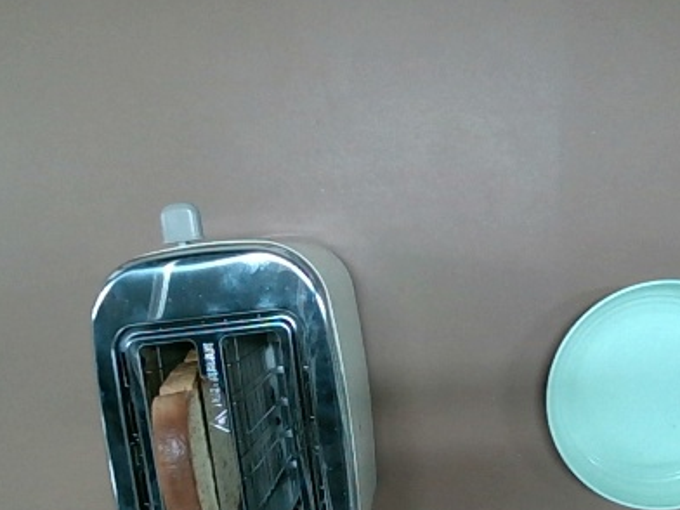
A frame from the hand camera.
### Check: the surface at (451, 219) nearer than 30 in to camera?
yes

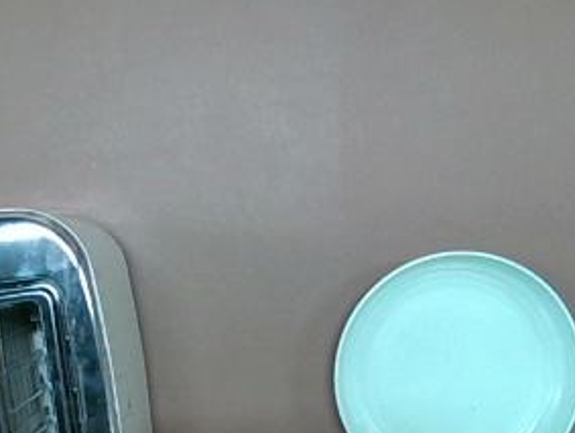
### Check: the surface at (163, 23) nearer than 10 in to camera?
no

